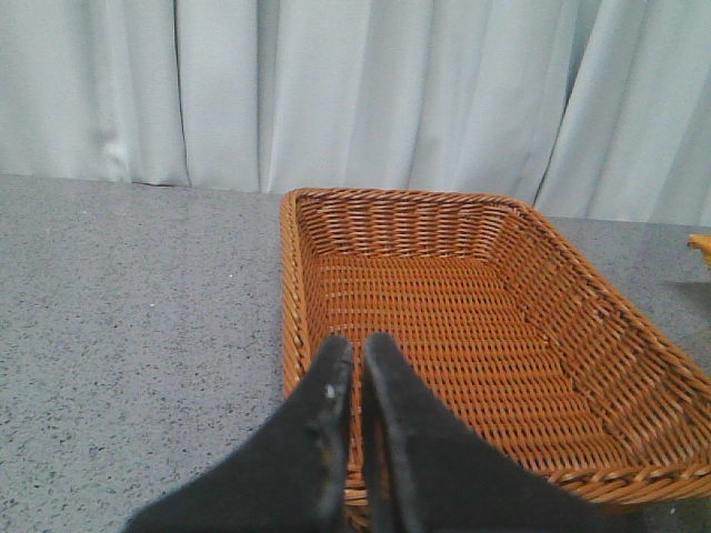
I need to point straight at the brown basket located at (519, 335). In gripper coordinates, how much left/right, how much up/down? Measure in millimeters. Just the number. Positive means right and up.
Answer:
[+132, -146]
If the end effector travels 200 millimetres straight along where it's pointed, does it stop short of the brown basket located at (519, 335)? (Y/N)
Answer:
Y
